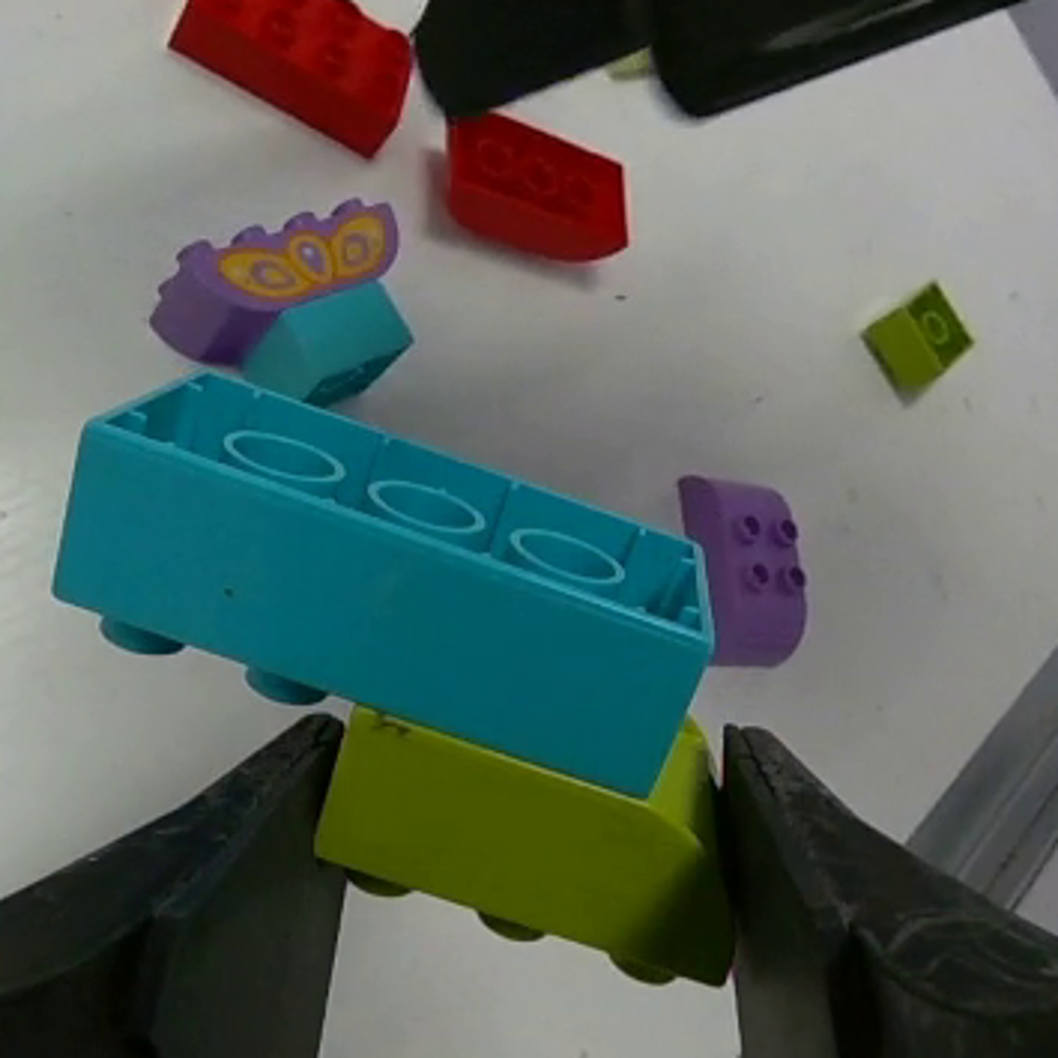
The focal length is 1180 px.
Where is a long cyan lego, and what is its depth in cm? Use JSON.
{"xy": [393, 587], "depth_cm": 11.3}
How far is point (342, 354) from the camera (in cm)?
29.4
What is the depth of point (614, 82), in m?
0.428
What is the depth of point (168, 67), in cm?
32.2
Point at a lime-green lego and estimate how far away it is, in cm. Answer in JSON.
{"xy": [530, 847], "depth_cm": 12.2}
